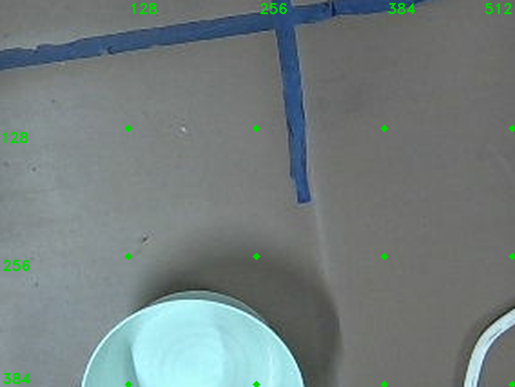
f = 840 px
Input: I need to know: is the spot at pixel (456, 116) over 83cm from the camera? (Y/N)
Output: N
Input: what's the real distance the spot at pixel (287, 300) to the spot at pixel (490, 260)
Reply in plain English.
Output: roughly 11.6cm
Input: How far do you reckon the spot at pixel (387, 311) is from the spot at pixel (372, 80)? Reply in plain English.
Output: 13.2cm or so.
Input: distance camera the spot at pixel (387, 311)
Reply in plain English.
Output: The depth is 47.8cm.
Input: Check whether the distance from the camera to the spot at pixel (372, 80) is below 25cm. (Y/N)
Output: N
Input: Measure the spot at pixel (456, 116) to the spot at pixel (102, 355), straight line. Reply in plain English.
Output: Close to 22.8cm.
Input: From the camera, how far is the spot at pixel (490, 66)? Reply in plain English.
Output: Maybe 44.3cm.
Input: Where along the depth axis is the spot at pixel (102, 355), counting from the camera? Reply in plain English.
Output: Estimated at 45.1cm.
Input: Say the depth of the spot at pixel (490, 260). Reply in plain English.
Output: The camera is 47.0cm from the spot at pixel (490, 260).
